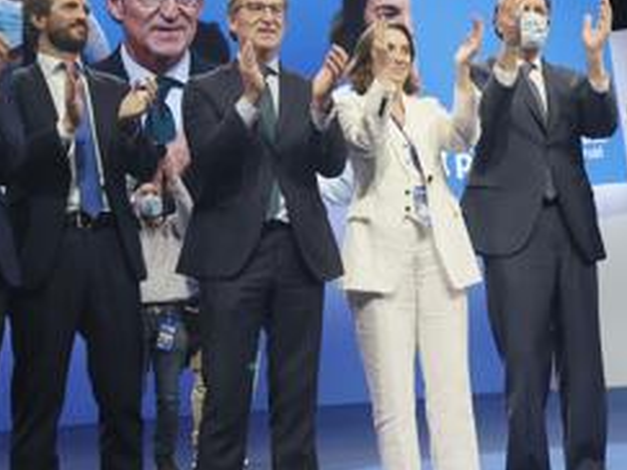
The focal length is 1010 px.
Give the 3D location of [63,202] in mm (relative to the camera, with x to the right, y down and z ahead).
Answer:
(-707, -96, 2928)

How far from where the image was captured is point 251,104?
9.74ft

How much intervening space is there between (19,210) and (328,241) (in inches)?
35.7

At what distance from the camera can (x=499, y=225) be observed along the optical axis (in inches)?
134

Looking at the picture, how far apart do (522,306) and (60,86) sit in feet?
5.43

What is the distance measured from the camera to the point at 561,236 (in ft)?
11.2

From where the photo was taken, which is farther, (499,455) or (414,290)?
(499,455)

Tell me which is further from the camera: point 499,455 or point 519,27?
point 499,455

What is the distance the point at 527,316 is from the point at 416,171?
0.63m

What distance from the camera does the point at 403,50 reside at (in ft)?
10.6

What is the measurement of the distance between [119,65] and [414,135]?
4472mm

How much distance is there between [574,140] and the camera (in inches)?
140

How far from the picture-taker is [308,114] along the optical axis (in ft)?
10.5

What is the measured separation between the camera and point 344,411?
802cm

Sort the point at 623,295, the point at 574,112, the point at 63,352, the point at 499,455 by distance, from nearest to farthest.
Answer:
1. the point at 63,352
2. the point at 574,112
3. the point at 499,455
4. the point at 623,295

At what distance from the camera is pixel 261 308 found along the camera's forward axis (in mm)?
3060

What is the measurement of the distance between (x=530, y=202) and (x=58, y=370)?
5.28 ft

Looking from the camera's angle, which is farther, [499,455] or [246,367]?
[499,455]

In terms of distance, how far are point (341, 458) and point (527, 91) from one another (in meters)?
2.67

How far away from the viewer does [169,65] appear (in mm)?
7349

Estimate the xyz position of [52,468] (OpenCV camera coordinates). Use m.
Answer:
(-0.72, 0.64, 2.91)

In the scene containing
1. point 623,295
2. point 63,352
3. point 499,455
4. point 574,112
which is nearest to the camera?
point 63,352

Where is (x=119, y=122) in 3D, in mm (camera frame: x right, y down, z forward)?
(-577, -340, 3063)
